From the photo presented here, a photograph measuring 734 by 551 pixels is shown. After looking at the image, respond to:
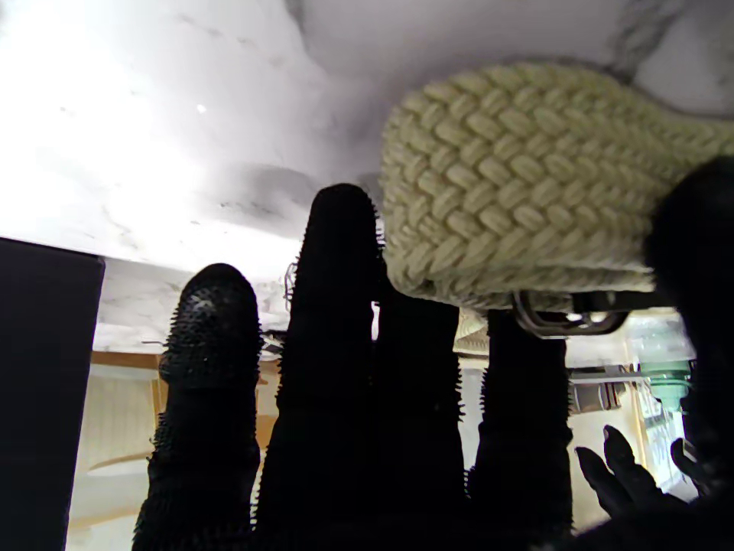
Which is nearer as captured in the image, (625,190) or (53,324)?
(625,190)

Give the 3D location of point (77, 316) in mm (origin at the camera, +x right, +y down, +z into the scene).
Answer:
(-102, 15, 154)

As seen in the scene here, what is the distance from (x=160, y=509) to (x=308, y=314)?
0.173 feet

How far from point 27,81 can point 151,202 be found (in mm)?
46

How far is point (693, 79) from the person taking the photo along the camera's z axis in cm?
7.3

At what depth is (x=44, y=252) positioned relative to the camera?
0.151 metres

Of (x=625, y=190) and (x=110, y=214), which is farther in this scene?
(x=110, y=214)

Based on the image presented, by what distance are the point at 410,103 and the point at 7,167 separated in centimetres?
9.7

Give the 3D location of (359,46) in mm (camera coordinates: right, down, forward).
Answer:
(-1, -37, 69)

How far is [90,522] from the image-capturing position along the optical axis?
0.479 metres

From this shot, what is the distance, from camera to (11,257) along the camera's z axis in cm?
14.4

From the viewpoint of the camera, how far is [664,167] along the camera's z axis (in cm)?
7.0

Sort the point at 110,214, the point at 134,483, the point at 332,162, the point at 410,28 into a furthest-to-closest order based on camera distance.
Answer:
the point at 134,483
the point at 110,214
the point at 332,162
the point at 410,28

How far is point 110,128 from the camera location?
9.0 centimetres

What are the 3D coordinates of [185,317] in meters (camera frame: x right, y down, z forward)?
(-0.042, 0.010, 0.099)

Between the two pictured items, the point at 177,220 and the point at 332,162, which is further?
the point at 177,220

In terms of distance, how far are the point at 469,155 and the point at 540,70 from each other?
1.8 cm

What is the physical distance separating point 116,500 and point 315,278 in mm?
574

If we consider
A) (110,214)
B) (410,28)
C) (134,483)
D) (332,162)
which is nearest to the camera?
(410,28)

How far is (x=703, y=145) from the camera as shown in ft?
0.241

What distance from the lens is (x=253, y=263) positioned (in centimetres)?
17.4

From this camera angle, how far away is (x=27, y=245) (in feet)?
0.485

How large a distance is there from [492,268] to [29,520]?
6.33 inches
